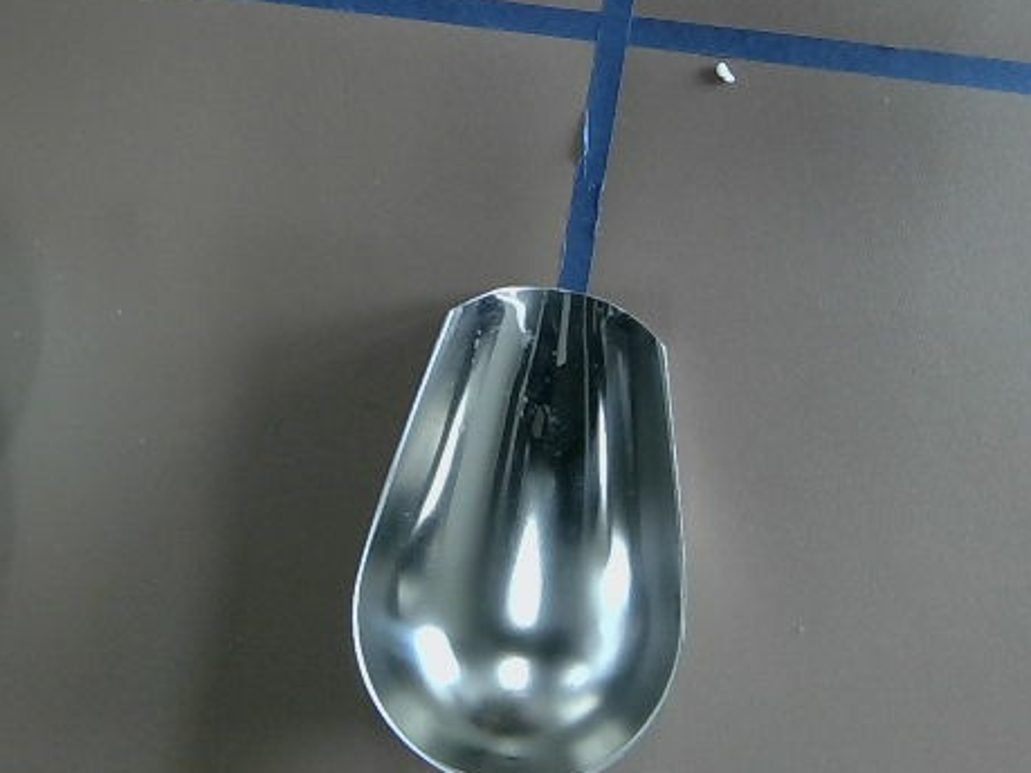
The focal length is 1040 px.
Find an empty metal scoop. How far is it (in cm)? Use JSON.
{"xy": [522, 565], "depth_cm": 32.0}
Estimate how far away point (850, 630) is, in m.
0.333
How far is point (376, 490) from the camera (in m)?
0.353
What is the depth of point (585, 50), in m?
0.350
